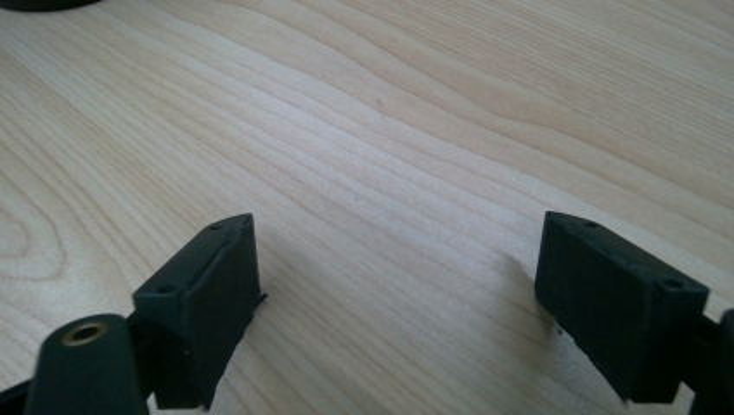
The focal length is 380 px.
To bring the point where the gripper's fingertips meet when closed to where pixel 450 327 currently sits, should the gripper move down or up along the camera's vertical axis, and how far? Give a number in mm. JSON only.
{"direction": "down", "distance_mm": 26}

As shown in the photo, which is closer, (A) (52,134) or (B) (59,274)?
(B) (59,274)

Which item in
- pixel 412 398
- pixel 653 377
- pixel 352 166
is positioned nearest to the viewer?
pixel 653 377

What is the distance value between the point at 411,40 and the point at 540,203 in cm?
8.2

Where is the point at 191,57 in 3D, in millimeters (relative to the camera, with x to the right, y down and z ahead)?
(-68, -58, 145)

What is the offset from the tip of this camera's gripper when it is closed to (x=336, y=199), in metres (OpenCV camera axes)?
(-0.018, -0.009, 0.007)

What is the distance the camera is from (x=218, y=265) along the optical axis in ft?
0.227

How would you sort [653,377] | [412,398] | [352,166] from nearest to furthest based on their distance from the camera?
[653,377]
[412,398]
[352,166]

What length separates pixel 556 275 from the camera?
0.082m

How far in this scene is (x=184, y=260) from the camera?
0.068 metres

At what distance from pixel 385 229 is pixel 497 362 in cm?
4.8

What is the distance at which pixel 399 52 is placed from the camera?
5.80 inches

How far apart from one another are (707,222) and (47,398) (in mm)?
163

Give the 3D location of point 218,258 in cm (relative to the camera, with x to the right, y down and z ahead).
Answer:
(-2.8, 1.0, 7.0)

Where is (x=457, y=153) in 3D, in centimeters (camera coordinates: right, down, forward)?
(3.1, -1.8, 12.7)

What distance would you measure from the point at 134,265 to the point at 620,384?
12.2 centimetres

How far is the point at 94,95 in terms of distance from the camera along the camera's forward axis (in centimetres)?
13.6

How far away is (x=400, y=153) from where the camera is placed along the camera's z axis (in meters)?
0.127

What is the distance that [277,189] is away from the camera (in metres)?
0.121

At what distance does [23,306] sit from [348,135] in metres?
0.107

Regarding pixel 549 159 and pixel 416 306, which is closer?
pixel 416 306

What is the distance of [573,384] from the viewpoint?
0.317 ft

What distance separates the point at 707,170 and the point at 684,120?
2.1 centimetres

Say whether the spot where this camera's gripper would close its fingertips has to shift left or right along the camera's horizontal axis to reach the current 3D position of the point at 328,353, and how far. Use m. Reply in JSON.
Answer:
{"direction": "left", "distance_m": 0.019}

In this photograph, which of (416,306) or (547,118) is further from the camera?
(547,118)

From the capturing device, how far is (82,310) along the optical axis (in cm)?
10.4

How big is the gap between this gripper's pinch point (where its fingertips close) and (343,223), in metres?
0.016
